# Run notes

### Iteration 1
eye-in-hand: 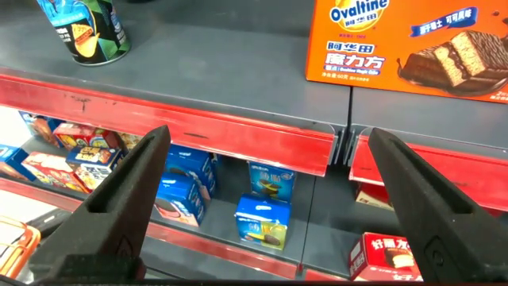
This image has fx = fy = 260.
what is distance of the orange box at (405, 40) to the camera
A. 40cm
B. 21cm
B
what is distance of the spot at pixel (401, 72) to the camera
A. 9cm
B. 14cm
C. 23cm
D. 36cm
C
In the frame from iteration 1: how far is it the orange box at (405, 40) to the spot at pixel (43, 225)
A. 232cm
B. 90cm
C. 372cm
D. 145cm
D

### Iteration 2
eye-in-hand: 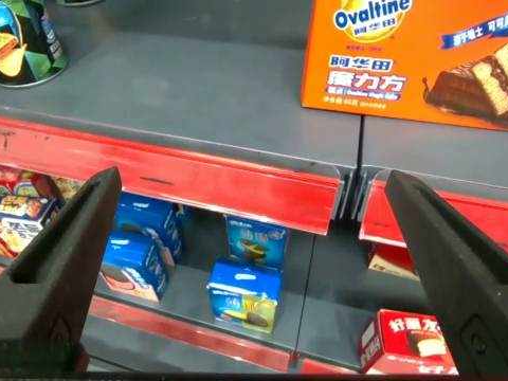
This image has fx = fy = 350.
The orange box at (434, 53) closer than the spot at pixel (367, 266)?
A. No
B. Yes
B
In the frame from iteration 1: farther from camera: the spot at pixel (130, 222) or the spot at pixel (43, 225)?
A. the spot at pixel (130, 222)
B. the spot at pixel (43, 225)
B
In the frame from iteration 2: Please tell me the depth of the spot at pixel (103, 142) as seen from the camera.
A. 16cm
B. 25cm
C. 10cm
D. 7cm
B
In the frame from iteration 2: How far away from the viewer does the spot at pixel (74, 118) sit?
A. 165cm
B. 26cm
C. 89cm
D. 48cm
B
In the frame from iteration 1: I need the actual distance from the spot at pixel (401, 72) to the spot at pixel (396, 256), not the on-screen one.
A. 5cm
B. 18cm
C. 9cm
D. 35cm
D
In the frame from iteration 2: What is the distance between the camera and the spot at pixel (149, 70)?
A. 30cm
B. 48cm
A
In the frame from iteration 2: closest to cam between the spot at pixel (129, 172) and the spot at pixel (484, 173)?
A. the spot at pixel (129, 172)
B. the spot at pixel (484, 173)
B
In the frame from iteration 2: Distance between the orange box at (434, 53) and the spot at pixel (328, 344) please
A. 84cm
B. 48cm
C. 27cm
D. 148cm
B
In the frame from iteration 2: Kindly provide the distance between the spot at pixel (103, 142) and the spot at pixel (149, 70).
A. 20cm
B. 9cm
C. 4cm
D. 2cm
B
